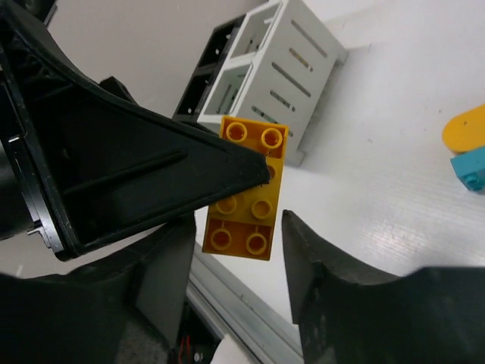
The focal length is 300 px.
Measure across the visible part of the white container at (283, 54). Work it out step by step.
Physical span ≈ 14.7 cm
Edges: (229, 53), (321, 93)
Span in pixels = √((321 - 229)² + (93 - 53)²) = 100 px
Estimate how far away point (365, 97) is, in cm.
38.7
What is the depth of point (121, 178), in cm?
11.7
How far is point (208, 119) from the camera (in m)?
0.414
